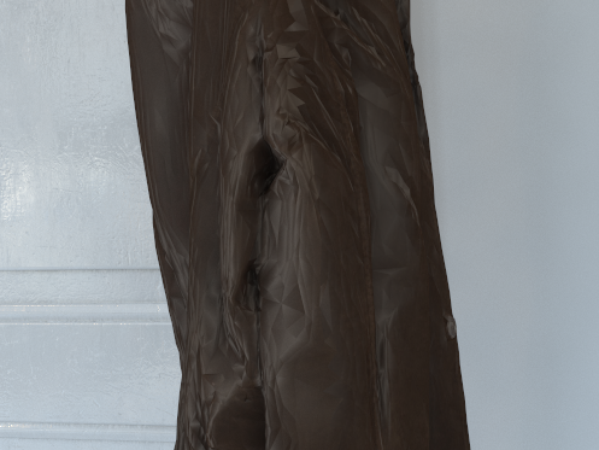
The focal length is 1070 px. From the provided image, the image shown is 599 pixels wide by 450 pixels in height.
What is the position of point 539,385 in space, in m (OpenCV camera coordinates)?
(0.26, 0.17, 1.16)

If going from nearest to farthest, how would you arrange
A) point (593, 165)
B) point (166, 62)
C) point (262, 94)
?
1. point (262, 94)
2. point (166, 62)
3. point (593, 165)

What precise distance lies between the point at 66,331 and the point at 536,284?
511 mm

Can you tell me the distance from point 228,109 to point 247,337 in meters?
0.15

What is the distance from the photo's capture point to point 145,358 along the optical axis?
1.16m

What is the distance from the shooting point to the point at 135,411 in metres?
1.17

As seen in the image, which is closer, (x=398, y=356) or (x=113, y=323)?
(x=398, y=356)

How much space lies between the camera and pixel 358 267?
69 centimetres

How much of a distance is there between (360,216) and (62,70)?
1.81ft

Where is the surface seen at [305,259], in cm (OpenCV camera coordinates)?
(0, 2, 66)

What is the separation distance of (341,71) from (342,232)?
11cm

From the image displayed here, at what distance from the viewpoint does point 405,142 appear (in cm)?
74

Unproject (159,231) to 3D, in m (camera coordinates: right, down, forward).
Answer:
(-0.11, 0.00, 0.82)

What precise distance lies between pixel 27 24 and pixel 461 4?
468 millimetres

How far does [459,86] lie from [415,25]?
8 centimetres

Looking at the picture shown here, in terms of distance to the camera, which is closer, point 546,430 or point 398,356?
point 398,356

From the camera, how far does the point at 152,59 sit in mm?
811

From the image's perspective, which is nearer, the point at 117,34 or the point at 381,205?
the point at 381,205

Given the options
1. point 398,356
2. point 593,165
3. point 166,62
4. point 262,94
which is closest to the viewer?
point 262,94

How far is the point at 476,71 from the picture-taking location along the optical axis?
113 centimetres

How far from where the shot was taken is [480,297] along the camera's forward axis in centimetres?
116

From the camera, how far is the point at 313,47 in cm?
68

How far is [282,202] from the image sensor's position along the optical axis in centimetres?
66
